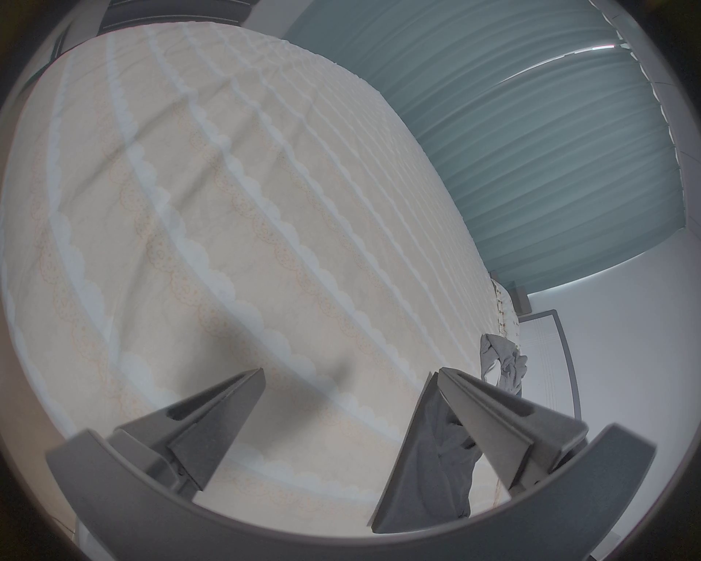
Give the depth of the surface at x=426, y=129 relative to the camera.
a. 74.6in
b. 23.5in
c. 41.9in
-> c
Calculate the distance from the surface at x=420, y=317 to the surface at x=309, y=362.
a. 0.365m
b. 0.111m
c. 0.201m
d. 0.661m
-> c
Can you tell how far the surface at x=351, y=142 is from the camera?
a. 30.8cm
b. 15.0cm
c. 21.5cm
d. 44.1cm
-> a
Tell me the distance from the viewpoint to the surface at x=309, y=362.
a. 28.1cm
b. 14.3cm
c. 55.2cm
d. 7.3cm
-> b
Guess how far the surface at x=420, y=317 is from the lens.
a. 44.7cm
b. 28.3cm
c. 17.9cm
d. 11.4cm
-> b
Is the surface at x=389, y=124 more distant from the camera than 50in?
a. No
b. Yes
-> a
